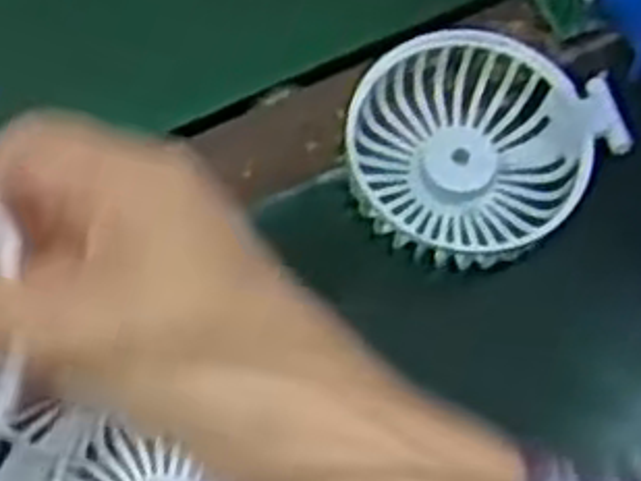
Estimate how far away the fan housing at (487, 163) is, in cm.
51.4
